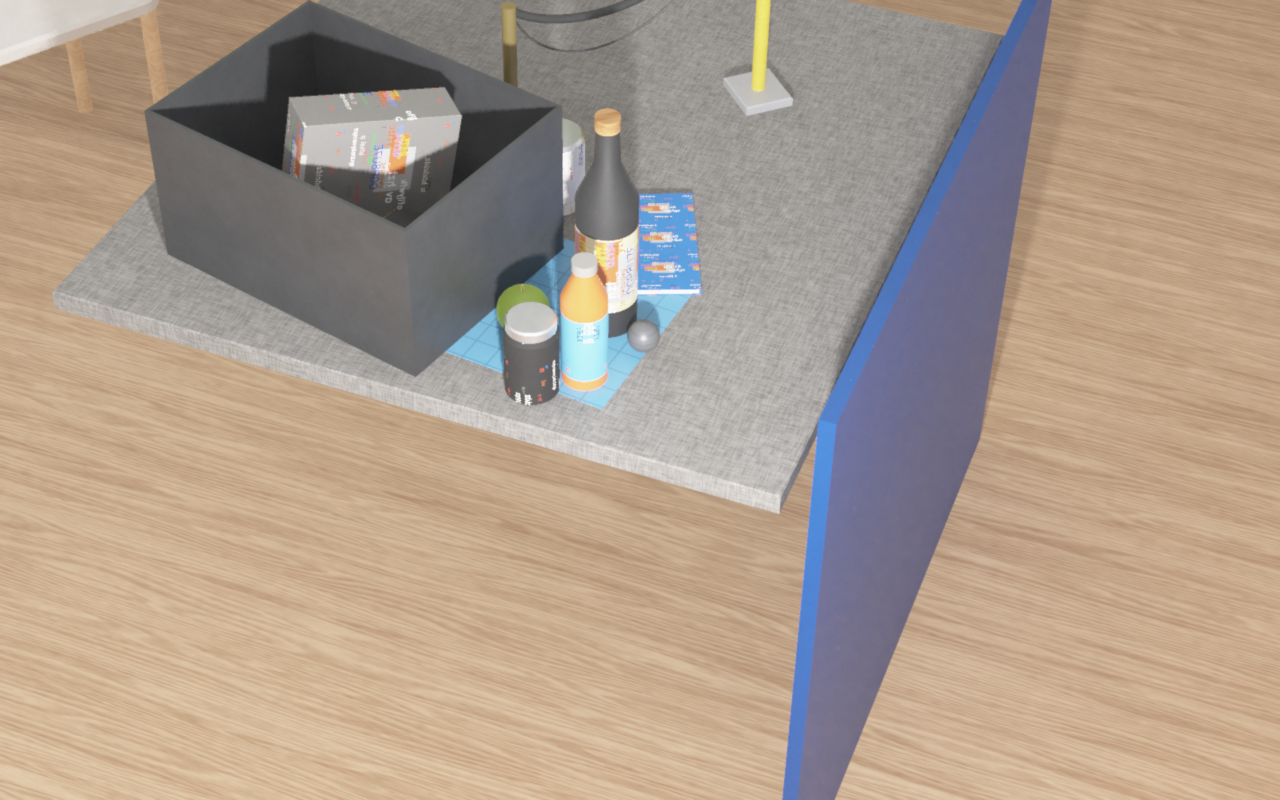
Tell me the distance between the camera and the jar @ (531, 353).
About 2.56 m

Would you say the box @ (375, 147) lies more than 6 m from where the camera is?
No

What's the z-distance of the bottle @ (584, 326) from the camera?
About 2.57 m

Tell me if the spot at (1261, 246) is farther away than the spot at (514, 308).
Yes

